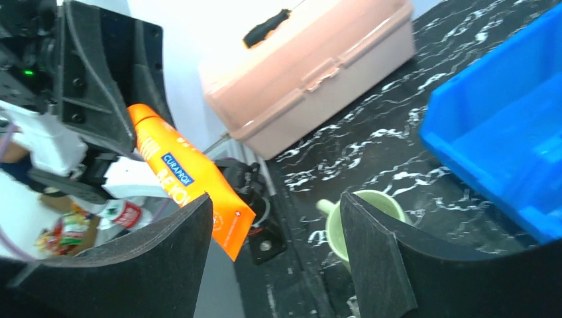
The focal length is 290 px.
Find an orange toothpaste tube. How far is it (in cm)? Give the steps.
Position in the image: (190, 177)
Edges: (170, 195), (207, 158)
Size in pixels = √((207 - 170)² + (195 - 158)²) = 52 px
Real size ≈ 3.5 cm
Distance = focal length × real size / size in pixels = 290 × 3.5 / 52 = 19.5 cm
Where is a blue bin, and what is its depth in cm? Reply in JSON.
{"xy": [490, 132], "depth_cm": 42.7}
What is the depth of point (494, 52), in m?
0.373
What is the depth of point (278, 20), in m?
0.526
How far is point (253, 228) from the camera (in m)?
0.551
